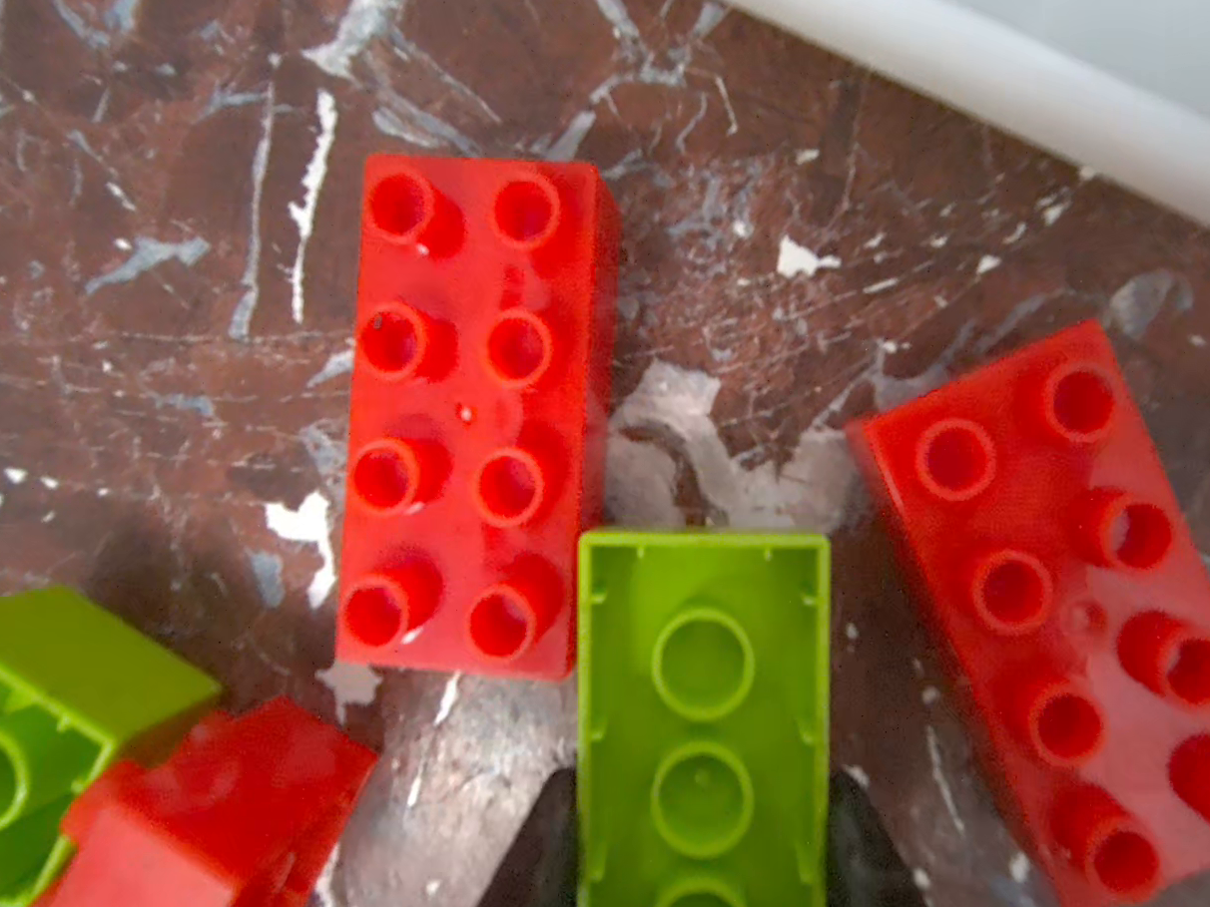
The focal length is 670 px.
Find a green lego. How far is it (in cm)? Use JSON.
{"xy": [701, 610], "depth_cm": 8.4}
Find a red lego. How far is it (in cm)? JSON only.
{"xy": [1073, 615], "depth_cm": 8.3}
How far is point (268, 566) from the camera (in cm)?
11.0
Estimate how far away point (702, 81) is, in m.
0.106
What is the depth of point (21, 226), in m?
0.113
